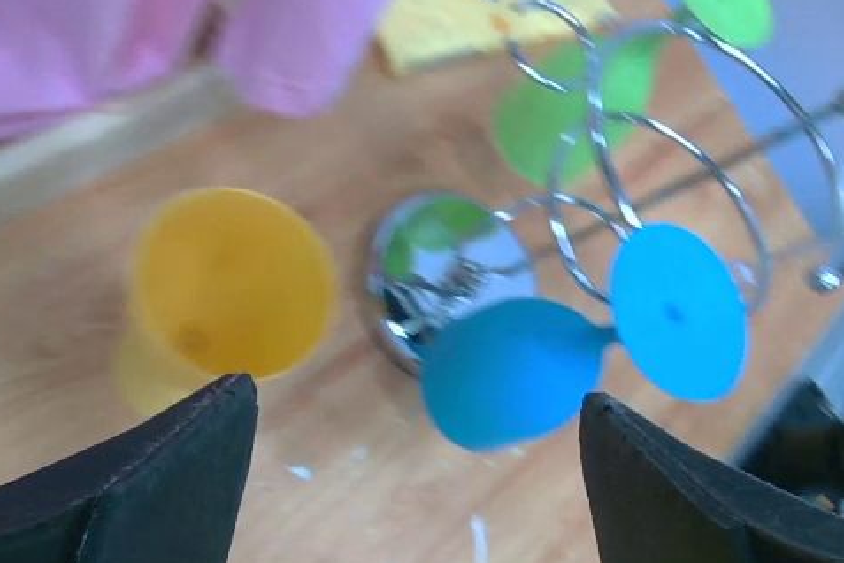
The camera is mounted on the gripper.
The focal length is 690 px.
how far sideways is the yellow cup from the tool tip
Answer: 93mm left
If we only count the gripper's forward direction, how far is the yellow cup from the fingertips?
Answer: 146mm
